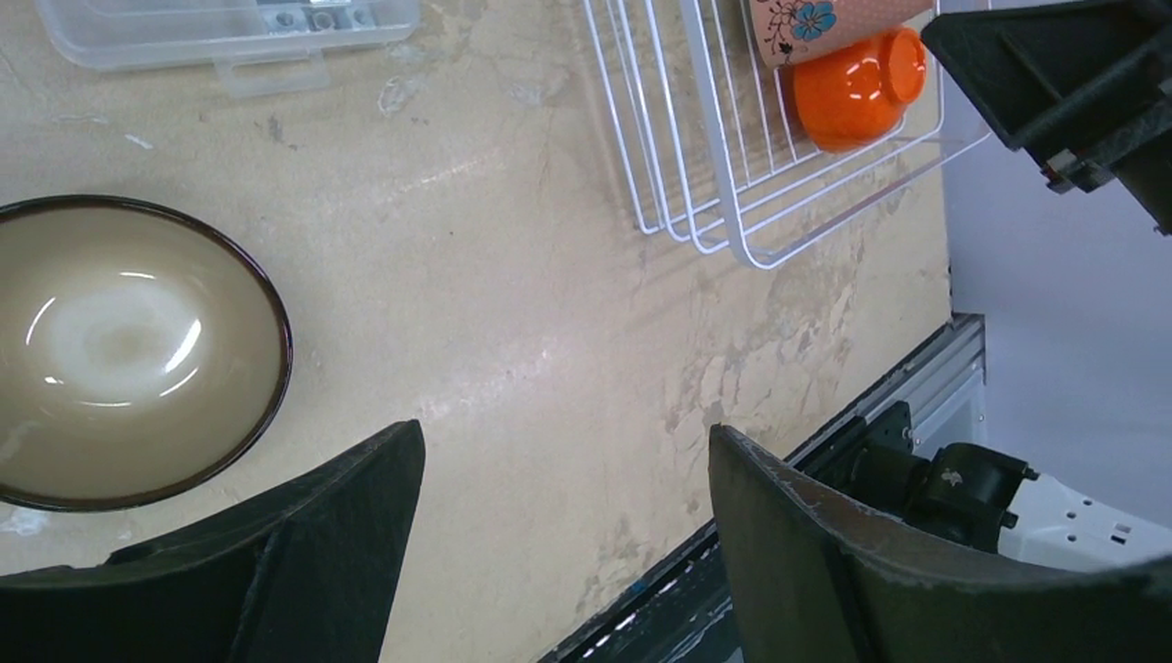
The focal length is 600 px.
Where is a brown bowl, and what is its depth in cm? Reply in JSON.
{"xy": [148, 339], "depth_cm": 26.0}
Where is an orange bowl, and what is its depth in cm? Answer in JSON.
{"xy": [856, 86], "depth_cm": 42.9}
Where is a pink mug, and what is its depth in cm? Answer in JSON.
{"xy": [803, 28], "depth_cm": 38.2}
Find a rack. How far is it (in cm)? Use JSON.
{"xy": [742, 141], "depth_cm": 45.4}
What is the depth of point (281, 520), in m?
0.085
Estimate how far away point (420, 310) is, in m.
0.333
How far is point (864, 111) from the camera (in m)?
0.438
